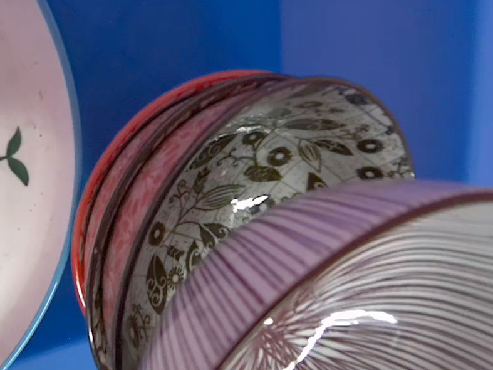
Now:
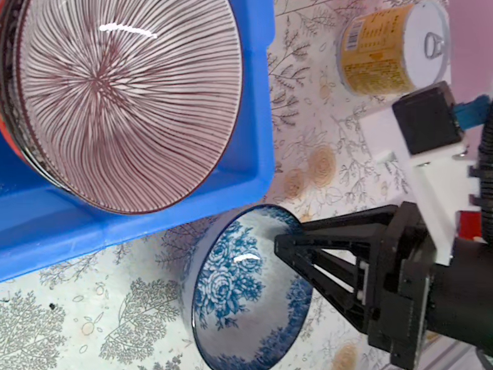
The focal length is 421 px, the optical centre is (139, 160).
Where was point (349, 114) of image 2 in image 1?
out of view
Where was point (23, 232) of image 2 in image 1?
out of view
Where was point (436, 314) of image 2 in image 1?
moved
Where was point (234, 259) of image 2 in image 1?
out of view
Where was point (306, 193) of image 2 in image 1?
hidden
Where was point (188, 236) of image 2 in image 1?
hidden
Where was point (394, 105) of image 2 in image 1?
moved
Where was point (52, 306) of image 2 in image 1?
out of view
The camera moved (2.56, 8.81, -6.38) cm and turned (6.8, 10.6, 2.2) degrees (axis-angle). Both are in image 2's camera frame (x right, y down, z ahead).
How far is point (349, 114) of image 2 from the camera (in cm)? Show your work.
Match in image 1: out of view, so can't triangulate
Estimated depth ~ 42.3 cm
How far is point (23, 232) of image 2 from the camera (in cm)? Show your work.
Match in image 1: out of view, so can't triangulate
Estimated depth ~ 18.6 cm
